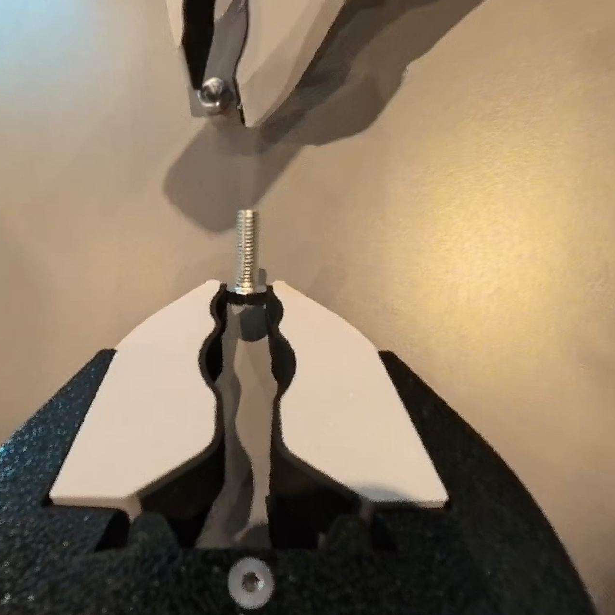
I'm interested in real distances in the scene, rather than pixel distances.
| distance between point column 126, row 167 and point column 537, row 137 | 16.7 cm |
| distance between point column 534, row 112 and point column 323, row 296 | 9.3 cm |
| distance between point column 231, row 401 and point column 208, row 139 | 11.6 cm |
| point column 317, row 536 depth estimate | 12.5 cm |
